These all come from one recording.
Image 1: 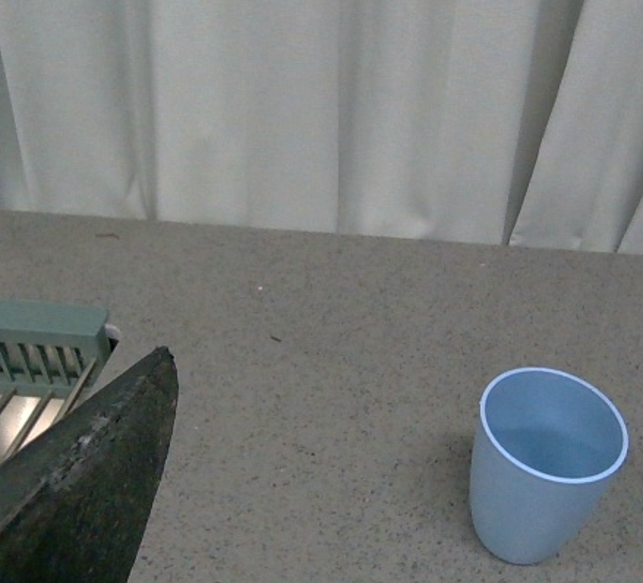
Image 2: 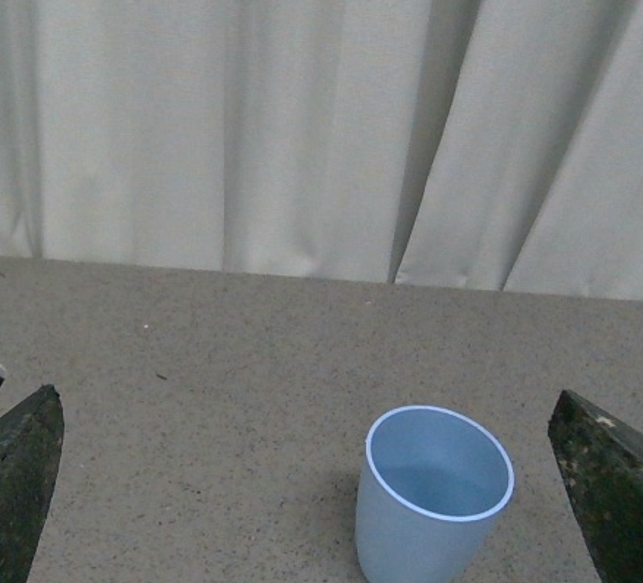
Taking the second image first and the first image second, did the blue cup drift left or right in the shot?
right
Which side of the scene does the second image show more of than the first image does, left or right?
right
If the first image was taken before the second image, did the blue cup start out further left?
no
